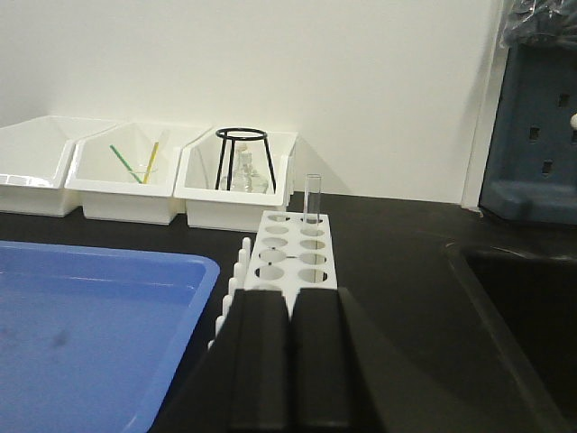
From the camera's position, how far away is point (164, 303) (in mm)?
469

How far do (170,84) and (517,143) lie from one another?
607 mm

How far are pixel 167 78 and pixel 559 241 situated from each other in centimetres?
69.5

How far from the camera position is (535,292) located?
0.630 meters

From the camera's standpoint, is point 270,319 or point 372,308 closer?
point 270,319

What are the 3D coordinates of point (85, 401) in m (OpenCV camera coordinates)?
(-0.152, 0.148, 0.338)

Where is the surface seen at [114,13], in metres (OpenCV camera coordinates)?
(-0.299, -0.327, 0.774)

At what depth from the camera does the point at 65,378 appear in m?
0.361

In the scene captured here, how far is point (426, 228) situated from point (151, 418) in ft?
1.728

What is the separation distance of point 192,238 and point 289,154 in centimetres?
18.7

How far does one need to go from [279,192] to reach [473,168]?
0.386 m

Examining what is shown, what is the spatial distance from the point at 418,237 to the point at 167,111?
495 millimetres

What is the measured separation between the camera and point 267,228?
0.431m

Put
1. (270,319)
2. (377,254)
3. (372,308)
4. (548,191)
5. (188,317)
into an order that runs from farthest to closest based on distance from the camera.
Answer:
1. (548,191)
2. (377,254)
3. (372,308)
4. (188,317)
5. (270,319)

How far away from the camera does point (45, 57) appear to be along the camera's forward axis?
0.810m

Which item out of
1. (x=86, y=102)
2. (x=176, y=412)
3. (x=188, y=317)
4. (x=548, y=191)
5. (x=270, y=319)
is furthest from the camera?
(x=86, y=102)

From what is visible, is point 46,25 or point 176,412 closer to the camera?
point 176,412

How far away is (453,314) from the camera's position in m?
0.481

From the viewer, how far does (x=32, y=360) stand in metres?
0.380

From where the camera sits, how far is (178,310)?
45.8 cm

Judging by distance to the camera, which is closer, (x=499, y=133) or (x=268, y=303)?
(x=268, y=303)

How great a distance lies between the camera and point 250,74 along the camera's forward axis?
78.8 cm

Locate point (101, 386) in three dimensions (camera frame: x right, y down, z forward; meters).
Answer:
(-0.146, 0.143, 0.354)
